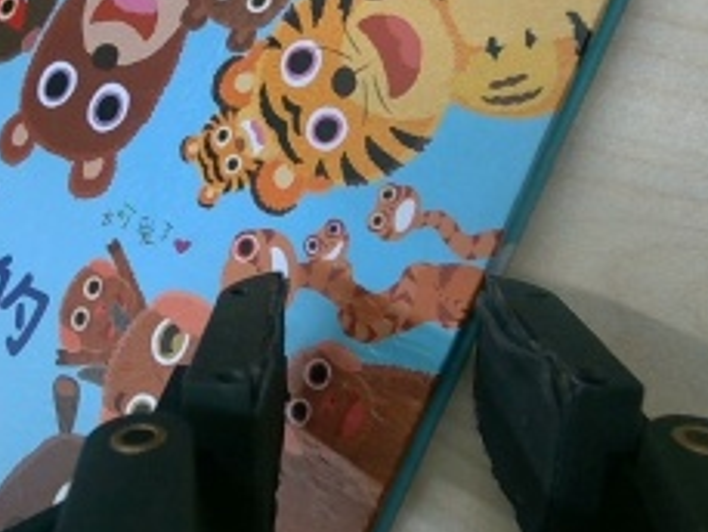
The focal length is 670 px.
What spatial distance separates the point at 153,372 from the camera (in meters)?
0.14

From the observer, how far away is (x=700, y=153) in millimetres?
113

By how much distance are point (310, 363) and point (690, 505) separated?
78mm

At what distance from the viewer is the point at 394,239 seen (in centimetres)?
12.9

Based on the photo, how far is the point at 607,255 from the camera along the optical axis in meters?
0.12

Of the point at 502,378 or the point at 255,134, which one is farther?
the point at 255,134

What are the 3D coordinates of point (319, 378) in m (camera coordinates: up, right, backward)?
(-0.021, -0.006, -0.124)

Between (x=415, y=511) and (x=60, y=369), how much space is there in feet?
0.29

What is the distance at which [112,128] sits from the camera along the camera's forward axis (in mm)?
163

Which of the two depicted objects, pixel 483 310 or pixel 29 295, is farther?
pixel 29 295

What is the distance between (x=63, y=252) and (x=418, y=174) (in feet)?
0.30

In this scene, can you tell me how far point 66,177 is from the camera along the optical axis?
6.54 inches

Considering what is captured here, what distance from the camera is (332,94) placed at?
0.14 meters

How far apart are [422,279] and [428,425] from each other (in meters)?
0.03

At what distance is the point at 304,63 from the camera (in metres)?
0.14

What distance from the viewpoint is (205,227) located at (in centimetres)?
13.9

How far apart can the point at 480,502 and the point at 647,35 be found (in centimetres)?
8.6

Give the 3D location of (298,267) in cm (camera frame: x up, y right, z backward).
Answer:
(0.0, -1.1, -13.4)

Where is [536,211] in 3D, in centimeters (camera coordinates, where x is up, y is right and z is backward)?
(1.0, 3.2, -12.1)

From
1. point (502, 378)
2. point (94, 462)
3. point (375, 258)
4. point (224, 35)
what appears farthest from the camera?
point (224, 35)

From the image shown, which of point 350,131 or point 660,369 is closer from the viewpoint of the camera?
point 660,369

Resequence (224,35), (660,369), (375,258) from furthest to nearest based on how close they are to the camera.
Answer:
1. (224,35)
2. (375,258)
3. (660,369)

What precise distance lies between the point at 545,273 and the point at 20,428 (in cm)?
12.4
